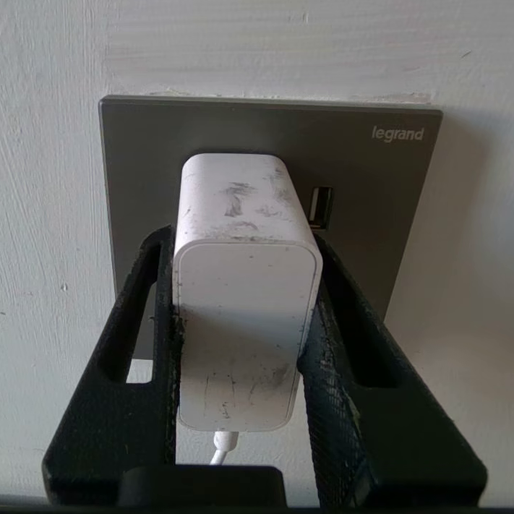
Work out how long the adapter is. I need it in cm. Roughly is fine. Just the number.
7
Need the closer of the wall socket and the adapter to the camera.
adapter
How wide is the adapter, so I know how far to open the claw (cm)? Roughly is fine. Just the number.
3
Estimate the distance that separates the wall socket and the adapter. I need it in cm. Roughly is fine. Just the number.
5
